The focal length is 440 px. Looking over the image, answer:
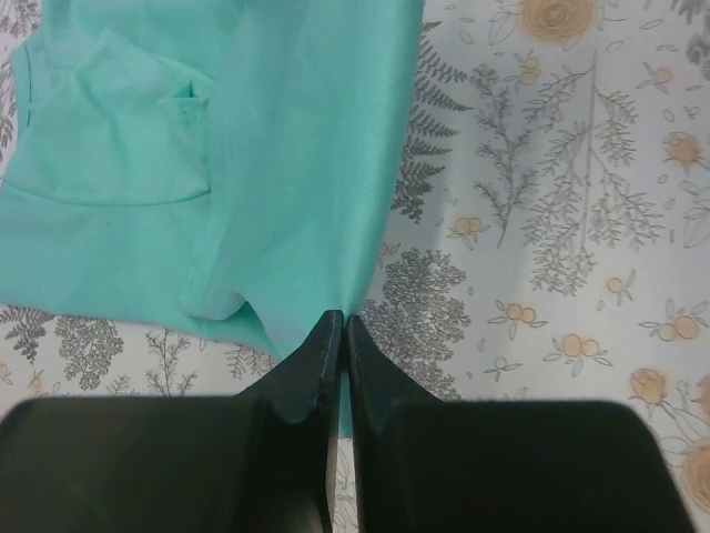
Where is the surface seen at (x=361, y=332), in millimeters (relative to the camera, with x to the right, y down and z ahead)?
(4, 17, 121)

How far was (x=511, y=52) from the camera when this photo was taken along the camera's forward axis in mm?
281

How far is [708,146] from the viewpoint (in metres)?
0.25

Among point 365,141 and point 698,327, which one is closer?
point 365,141

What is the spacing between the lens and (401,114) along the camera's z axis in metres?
0.15

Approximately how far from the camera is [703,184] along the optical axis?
0.25 m

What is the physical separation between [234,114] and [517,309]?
0.21m

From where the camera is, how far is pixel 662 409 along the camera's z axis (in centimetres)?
23.7

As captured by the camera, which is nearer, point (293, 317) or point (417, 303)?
point (293, 317)

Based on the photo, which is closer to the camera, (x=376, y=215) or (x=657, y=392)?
(x=376, y=215)

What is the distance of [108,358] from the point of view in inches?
12.11

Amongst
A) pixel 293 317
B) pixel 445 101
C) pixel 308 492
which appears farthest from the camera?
pixel 445 101

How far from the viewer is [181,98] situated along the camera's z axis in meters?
0.30

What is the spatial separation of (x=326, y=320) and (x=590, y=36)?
26.8 centimetres

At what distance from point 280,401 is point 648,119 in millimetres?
290

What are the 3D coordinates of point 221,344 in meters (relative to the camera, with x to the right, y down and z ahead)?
(-0.084, 0.050, 0.292)

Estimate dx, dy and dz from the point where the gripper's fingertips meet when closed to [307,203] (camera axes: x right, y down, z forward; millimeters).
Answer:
(-18, -52, 73)

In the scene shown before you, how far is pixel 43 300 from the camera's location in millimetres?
317

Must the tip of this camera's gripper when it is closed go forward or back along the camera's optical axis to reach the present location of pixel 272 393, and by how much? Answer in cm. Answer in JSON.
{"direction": "back", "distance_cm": 6.9}

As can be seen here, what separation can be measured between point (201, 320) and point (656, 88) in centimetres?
32.0

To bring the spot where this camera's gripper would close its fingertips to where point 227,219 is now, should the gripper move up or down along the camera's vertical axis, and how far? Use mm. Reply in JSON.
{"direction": "up", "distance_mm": 49}

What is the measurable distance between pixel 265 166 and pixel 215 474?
0.23 meters

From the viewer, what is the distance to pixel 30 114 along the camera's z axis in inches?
13.13

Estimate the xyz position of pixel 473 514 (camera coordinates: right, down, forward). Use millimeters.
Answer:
(8, 16, 29)

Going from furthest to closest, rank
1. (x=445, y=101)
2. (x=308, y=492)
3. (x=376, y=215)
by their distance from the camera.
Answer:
(x=445, y=101), (x=376, y=215), (x=308, y=492)

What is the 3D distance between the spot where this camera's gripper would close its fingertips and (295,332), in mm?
73

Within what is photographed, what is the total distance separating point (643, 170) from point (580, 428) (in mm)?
283
